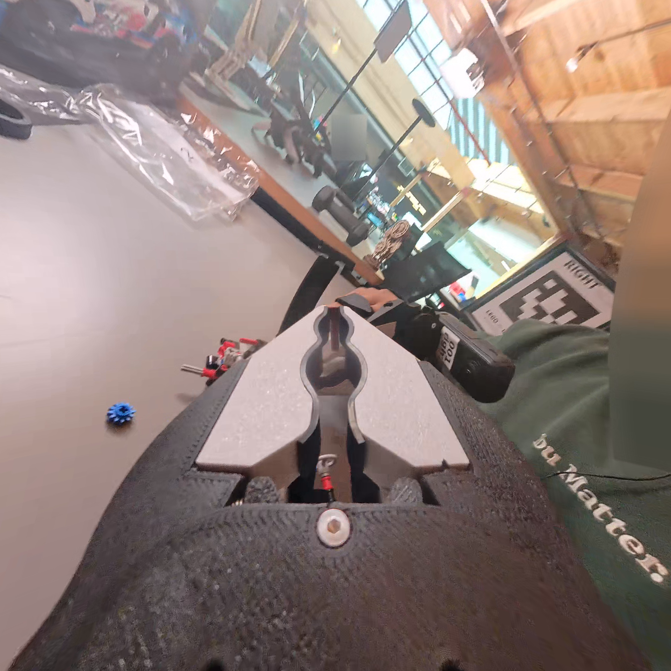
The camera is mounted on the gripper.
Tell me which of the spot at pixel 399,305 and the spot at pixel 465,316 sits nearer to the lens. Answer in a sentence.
Between the spot at pixel 399,305 and the spot at pixel 465,316, the lens is nearest to the spot at pixel 399,305.
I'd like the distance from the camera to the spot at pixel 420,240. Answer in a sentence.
From the viewpoint of this photo, the spot at pixel 420,240 is 450 centimeters away.
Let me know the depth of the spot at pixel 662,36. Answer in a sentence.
Seen from the camera, the spot at pixel 662,36 lies at a depth of 244 centimeters.
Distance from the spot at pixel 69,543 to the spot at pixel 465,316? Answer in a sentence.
The spot at pixel 465,316 and the spot at pixel 69,543 sit about 89 centimeters from each other.
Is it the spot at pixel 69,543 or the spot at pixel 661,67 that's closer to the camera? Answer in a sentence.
Comparing the spot at pixel 69,543 with the spot at pixel 661,67, the nearer to the camera is the spot at pixel 69,543.
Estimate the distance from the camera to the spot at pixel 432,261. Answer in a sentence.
Measured from the camera, the spot at pixel 432,261 is 130 centimeters away.
